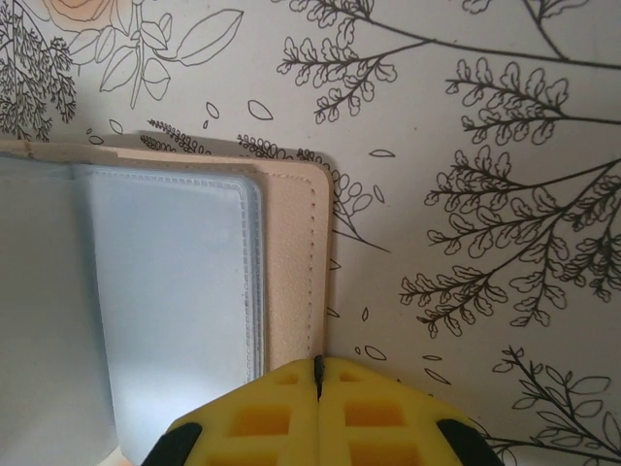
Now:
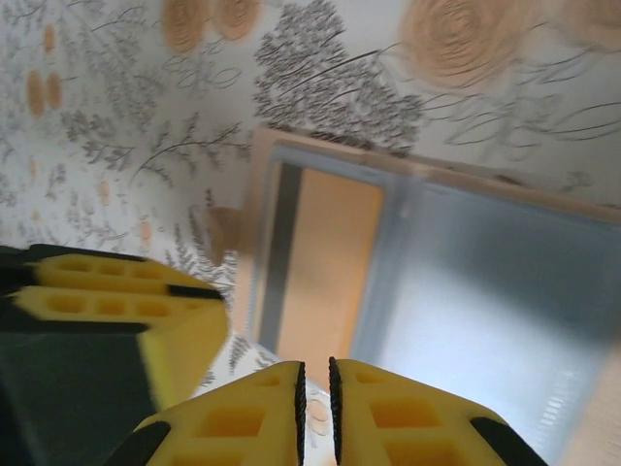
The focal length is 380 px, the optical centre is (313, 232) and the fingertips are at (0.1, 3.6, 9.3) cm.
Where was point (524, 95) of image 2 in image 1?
[144, 19]
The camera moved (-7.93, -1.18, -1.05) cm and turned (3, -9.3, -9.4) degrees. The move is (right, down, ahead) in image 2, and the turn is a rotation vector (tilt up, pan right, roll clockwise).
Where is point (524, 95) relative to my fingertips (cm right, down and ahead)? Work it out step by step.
Same point in image 1: (144, 19)
Lens distortion: small
Corrected for the turn = (144, 19) rotated by (-3, 9.3, 9.4) degrees = (249, 36)
Disparity in x = 249 - 524 = -275 px
Pixels from centre = 249 - 313 = -64 px
Depth = (focal length * move right - pixels from centre * move ahead) / disparity = (380 * (-7.93) - (-64) * (-1.05)) / (-275) = (-3013.4 - 67.2) / (-275) = -3080.6 / (-275) = 11.2 cm
Right of the camera = (x - centre x) * depth / focal length = (524 - 313) * 11.2 / 380 = 6.2 cm
Down from the camera = (y - centre y) * depth / focal length = (95 - 232) * 11.2 / 380 = -4.0 cm
From the fingertips = (right, down, depth) - fingertips = (6.2, -4.0, 11.2) - (0.1, 3.6, 9.3) = (6.1, -7.6, 1.9) cm
Would the fingertips close on that exact spot? no
